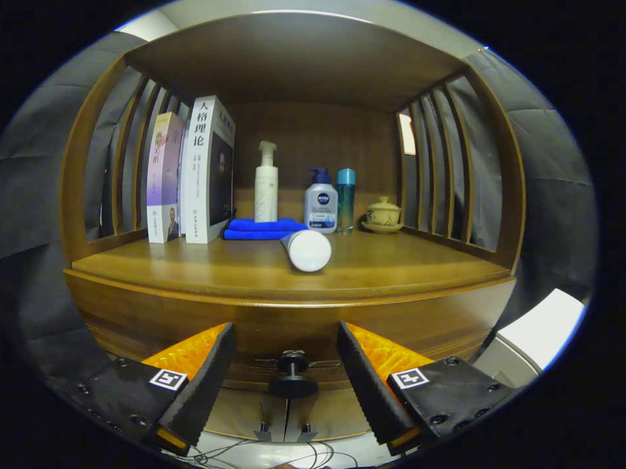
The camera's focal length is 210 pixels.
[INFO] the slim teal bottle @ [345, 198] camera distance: 39.9 cm
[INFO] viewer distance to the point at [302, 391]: 10.8 cm
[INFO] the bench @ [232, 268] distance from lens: 18.6 cm
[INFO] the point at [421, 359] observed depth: 8.4 cm
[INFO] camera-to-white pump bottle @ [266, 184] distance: 36.3 cm
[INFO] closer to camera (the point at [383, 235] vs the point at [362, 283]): the point at [362, 283]
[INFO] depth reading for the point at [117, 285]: 12.3 cm
